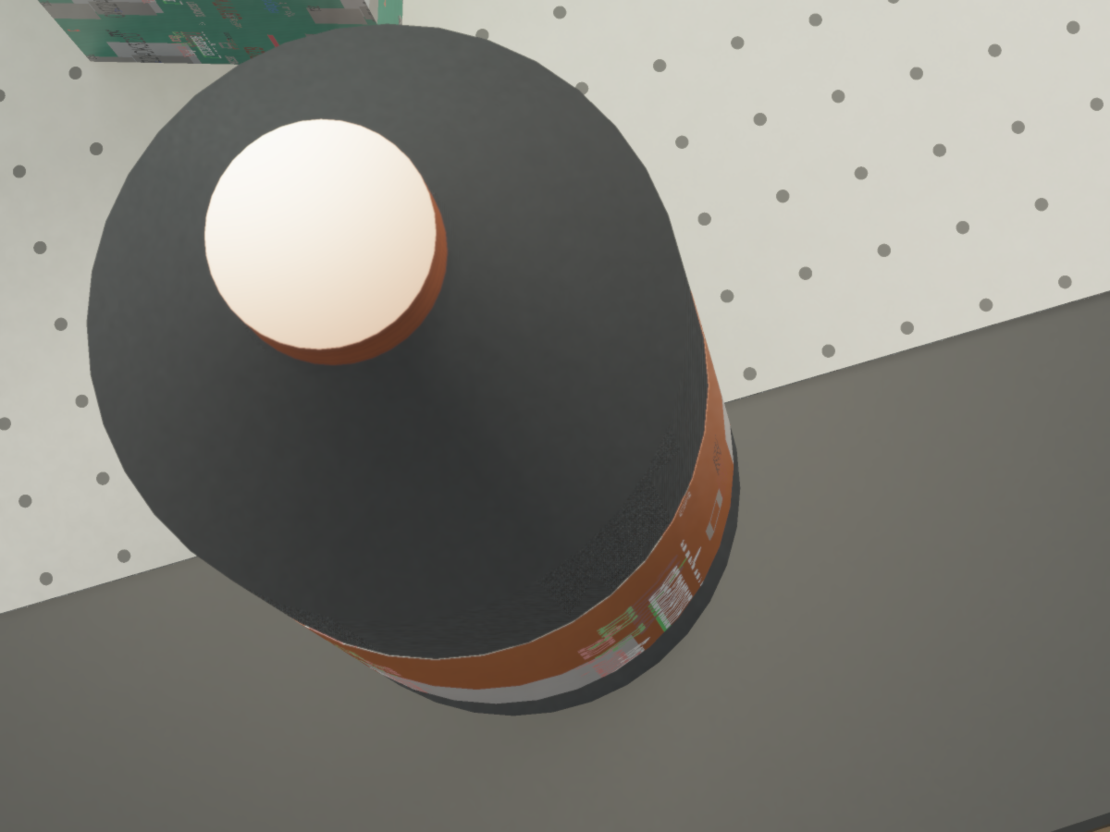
**Question:** Which of the surface at (720, 373) and the bottle at pixel (420, 366) is at the greater distance from the camera?
A: the bottle at pixel (420, 366) B: the surface at (720, 373)
**Answer:** B

**Question:** distance camera the surface at (348, 6)
A: 163.9 inches B: 34.4 inches C: 75.1 inches
**Answer:** B

**Question:** The surface at (905, 310) or the surface at (695, 350), which one's closer?
A: the surface at (905, 310) B: the surface at (695, 350)
**Answer:** B

**Question:** distance camera the surface at (896, 508)
A: 36.1 inches B: 16.4 inches
**Answer:** A

**Question:** Which is the far one, the surface at (714, 434) or the surface at (606, 278)?
A: the surface at (606, 278) B: the surface at (714, 434)
**Answer:** B

